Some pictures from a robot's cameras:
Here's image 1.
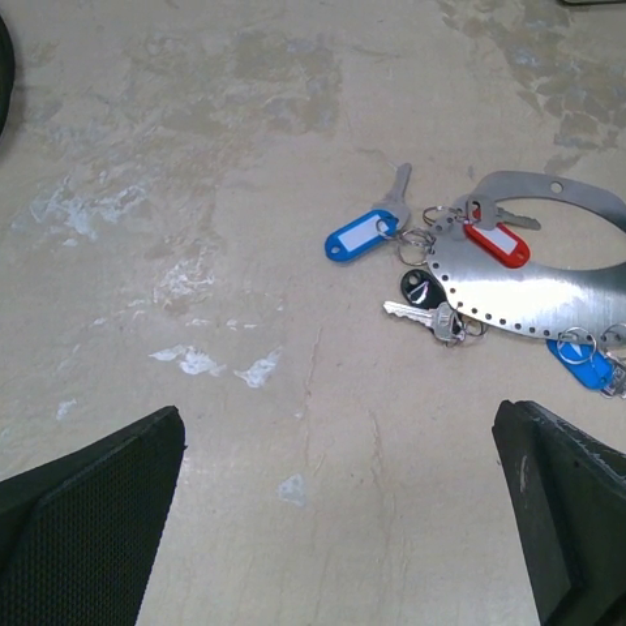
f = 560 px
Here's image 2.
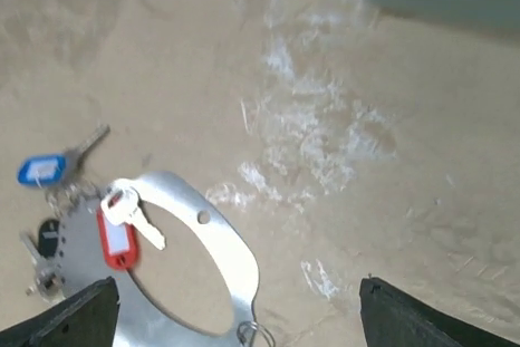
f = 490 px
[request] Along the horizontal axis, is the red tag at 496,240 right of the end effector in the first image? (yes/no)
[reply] yes
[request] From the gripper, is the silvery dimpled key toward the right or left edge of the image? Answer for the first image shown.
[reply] right
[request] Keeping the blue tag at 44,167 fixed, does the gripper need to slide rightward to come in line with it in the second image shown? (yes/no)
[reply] no
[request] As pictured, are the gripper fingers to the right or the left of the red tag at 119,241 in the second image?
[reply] right
